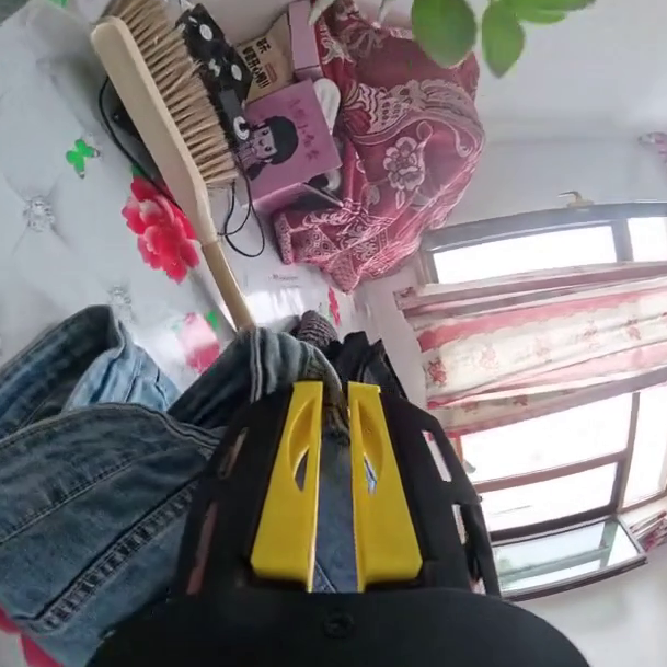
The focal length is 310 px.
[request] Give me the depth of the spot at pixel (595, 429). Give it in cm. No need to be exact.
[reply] 185 centimetres
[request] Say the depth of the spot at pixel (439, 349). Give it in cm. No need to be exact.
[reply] 167 centimetres
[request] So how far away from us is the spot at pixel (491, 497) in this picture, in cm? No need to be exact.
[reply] 212 centimetres
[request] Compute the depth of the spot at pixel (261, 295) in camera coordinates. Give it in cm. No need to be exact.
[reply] 65 centimetres
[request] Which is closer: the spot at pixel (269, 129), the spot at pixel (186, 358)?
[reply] the spot at pixel (186, 358)
